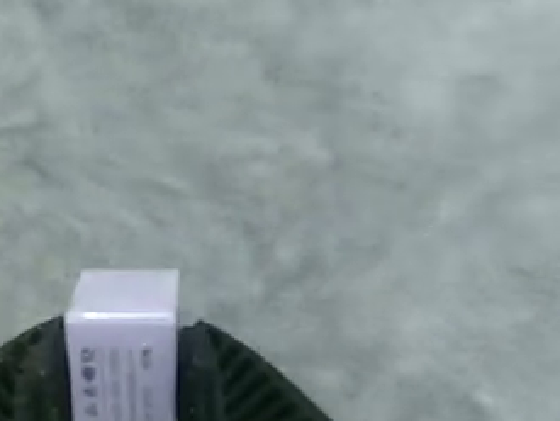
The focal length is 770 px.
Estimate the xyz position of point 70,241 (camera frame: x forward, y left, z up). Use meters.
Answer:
(0.120, 0.034, -0.005)

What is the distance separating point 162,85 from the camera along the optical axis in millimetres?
116

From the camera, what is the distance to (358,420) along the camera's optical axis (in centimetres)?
13.4

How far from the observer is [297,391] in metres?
0.113

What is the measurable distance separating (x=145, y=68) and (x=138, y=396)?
0.168 feet

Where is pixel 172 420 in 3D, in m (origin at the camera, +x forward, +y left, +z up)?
(0.121, 0.017, -0.034)

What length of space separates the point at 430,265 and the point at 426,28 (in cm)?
3.7

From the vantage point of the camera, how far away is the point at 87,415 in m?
0.119

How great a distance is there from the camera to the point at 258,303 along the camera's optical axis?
12.6 centimetres

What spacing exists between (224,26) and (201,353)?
1.98 inches

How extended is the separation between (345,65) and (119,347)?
0.180ft

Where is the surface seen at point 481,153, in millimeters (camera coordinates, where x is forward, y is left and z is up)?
(124, -30, 9)

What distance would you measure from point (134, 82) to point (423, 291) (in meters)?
0.057

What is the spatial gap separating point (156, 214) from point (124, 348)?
2.2 cm

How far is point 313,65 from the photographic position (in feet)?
0.385

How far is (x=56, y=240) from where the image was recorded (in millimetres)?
120

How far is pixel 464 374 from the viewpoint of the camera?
0.437ft

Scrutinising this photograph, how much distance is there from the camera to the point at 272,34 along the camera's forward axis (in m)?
0.115
